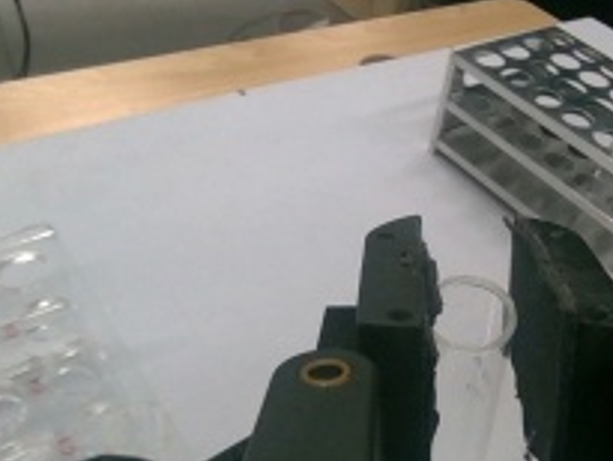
[request] Please estimate how far the spot at (435, 240) lies from the spot at (4, 43). Use cm.
[reply] Straight-line distance, the spot at (435, 240) to the spot at (4, 43): 165.1 cm.
[request] What's the camera depth reading for the spot at (4, 43), in cm?
[reply] The distance from the camera to the spot at (4, 43) is 173.5 cm.
[request] Measure the spot at (94, 211) to the spot at (40, 1), straight line. Use cm.
[reply] The direct distance between the spot at (94, 211) and the spot at (40, 1) works out to 187.3 cm.
